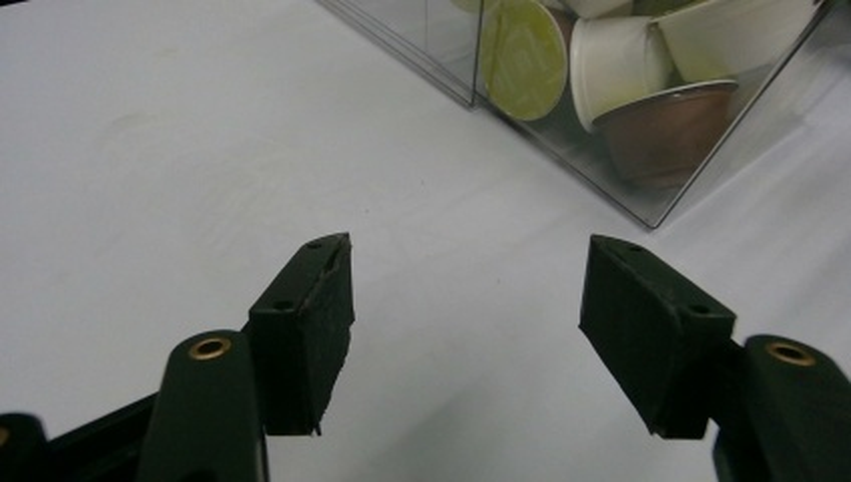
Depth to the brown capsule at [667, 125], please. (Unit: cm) About 19.9 cm.
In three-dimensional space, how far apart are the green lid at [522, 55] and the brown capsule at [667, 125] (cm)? About 8.5 cm.
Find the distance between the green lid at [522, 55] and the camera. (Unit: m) About 0.238 m.
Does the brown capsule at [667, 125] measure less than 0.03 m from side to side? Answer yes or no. No.
